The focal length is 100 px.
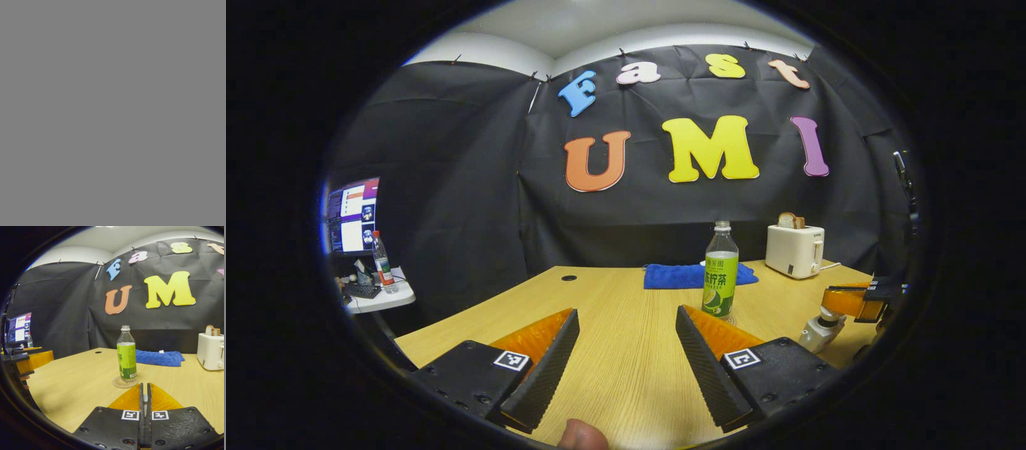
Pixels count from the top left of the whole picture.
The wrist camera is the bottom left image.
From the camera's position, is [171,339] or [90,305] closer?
[171,339]

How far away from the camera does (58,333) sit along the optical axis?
111.7 cm

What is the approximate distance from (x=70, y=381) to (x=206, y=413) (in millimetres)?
462

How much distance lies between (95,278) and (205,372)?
1.863 meters

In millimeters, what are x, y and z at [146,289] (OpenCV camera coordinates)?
(248, -473, 740)

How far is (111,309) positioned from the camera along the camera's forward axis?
1052 millimetres

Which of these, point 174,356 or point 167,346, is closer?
point 174,356

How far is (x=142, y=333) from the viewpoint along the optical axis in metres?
0.769

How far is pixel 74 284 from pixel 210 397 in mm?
1769

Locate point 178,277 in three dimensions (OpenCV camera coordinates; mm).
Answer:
(422, -529, 511)

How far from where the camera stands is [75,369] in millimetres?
508

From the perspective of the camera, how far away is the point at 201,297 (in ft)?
1.349

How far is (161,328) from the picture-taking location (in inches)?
25.75

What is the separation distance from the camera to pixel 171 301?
1.899 ft

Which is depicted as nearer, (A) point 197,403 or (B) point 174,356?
(A) point 197,403

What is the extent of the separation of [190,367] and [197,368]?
0.118ft

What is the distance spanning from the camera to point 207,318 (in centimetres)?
40.4
